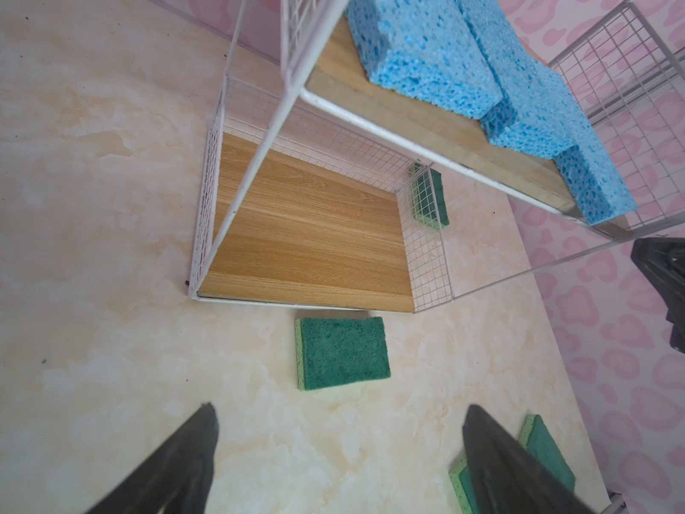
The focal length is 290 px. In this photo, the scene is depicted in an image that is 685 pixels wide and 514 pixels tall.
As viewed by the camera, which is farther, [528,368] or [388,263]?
[528,368]

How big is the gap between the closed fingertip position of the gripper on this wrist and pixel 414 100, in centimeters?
11.9

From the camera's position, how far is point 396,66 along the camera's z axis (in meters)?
0.11

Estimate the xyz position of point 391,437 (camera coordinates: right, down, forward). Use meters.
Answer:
(0.058, 0.202, 0.345)

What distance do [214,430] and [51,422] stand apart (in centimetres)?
20.4

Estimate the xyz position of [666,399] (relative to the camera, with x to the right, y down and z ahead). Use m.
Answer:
(0.614, 0.252, 0.549)

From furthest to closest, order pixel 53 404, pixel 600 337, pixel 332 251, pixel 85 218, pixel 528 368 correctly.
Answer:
pixel 600 337 → pixel 528 368 → pixel 332 251 → pixel 85 218 → pixel 53 404

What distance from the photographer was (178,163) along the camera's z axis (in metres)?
0.31

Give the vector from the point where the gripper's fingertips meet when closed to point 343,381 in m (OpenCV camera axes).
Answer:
(0.001, 0.076, 0.217)

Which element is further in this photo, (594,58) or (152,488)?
(594,58)

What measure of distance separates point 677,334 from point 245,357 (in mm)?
360

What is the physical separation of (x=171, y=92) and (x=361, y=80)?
1.094ft

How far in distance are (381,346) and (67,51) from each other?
1.469ft

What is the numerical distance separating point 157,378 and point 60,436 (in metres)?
0.06

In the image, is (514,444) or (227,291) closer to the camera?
(514,444)

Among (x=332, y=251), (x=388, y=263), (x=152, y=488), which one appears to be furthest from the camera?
(x=388, y=263)

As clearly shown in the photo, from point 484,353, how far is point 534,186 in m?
0.40

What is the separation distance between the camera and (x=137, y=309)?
0.25m

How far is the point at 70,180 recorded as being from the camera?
0.25 metres

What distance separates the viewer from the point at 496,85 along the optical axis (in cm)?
14.3

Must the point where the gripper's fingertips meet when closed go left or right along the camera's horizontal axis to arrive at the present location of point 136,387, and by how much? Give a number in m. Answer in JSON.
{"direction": "left", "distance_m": 0.165}

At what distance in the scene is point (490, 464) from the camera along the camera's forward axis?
80 millimetres

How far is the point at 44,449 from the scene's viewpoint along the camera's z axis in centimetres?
19.4

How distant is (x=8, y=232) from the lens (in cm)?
21.9

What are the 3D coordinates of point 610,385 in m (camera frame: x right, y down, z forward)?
(0.568, 0.255, 0.614)

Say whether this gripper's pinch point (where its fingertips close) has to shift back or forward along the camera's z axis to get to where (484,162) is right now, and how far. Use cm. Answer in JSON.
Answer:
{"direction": "forward", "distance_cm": 5.1}

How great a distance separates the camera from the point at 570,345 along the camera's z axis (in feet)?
2.21
